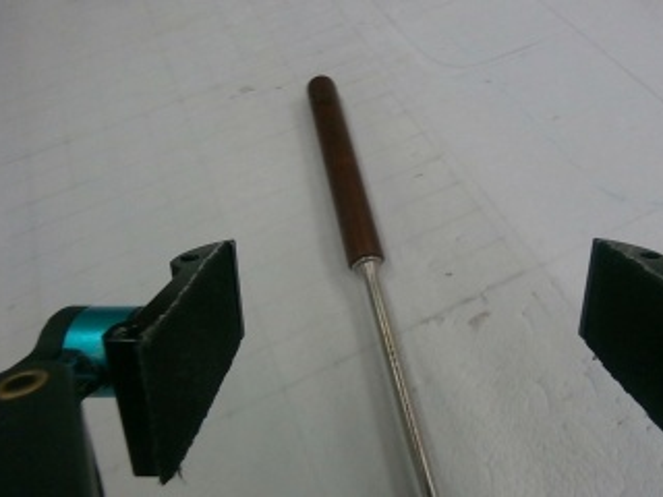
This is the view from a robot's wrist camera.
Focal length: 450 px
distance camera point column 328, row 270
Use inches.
8.4 inches
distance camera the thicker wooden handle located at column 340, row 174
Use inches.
8.9 inches
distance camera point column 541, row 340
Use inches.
7.2 inches
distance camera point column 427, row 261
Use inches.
8.3 inches
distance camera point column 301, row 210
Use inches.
9.1 inches
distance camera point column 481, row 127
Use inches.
9.4 inches
